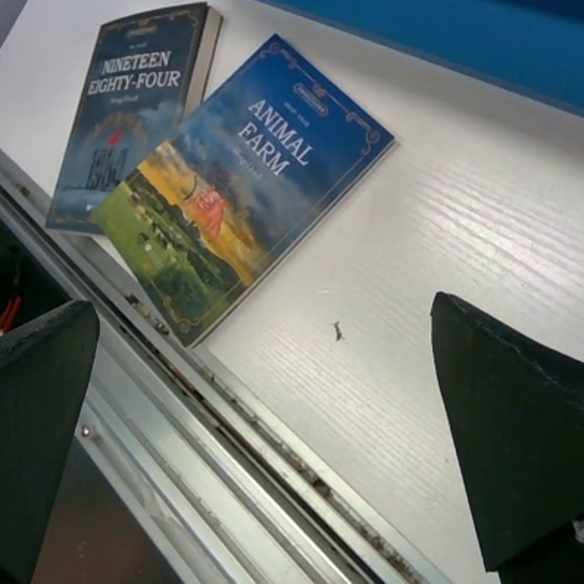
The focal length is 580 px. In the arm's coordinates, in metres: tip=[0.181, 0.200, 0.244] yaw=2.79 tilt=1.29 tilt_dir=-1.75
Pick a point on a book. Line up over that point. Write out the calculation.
Book: at (212, 209)
Where the gripper would land: (476, 388)
Error right in the picture ≈ -0.168 m
Error up in the picture ≈ 0.139 m
Picture right, in the arm's axes = (cos(yaw), sin(yaw)) = (cos(2.79), sin(2.79)) = (-0.939, 0.344)
Picture up, in the arm's axes = (-sin(yaw), cos(yaw)) = (-0.344, -0.939)
Move = error right * picture right + error up * picture up = -0.168 * (-0.939, 0.344) + 0.139 * (-0.344, -0.939) = (0.110, -0.188) m
New position = tip + move = (0.181, 0.200) + (0.110, -0.188) = (0.291, 0.012) m
Length of the move = sqrt(0.110^2 + (-0.188)^2) = 0.218 m
Lined up before moving (within 0.02 m)? 0.218 >= 0.02, so no
